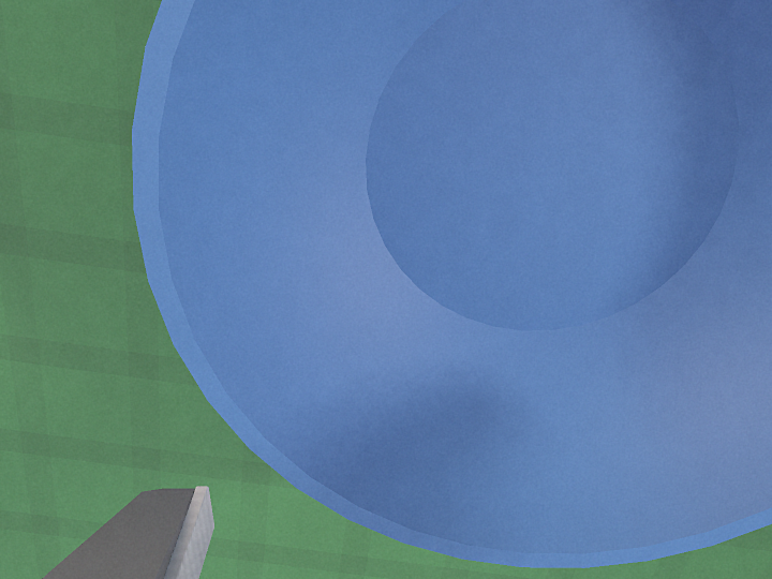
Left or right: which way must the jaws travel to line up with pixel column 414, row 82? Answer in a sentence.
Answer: To reach pixel column 414, row 82, the hand has to go left.
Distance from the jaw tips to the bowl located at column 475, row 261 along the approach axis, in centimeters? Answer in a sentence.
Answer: The bowl located at column 475, row 261 lies ahead of the gripper tips, along the gripper axis, by 4.1 cm.
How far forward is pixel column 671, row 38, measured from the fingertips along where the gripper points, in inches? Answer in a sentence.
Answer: Depth-wise, along the approach, pixel column 671, row 38 lies in front of the fingers by 1.6 in.
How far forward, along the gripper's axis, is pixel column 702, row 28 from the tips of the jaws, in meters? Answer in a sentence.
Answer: Ignoring sideways offset, pixel column 702, row 28 is ahead of the fingertips along the approach axis by 0.040 m.
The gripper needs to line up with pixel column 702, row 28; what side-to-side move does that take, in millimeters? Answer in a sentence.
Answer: Laterally, pixel column 702, row 28 lies away from the gripper tips by 28 mm right.
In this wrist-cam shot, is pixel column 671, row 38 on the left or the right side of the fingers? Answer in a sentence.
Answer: For alignment with pixel column 671, row 38, the direction of travel is right.
